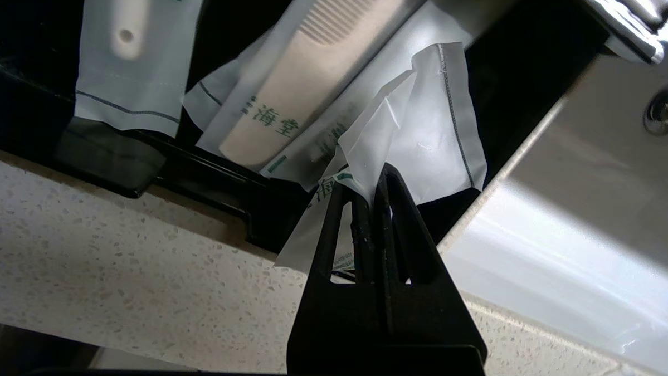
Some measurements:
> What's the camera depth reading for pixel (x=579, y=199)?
roughly 39.1 cm
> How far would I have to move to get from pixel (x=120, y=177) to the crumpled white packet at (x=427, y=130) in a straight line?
roughly 11.4 cm
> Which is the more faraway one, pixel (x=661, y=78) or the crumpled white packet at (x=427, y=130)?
pixel (x=661, y=78)
